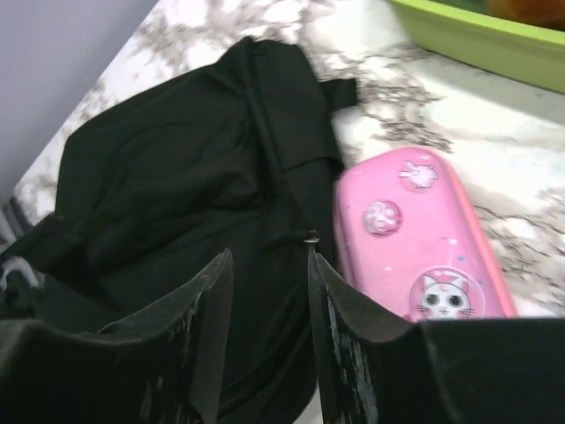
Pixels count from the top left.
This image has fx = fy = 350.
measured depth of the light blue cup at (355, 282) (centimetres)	No light blue cup visible
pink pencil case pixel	(415, 240)
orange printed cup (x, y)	Not in view
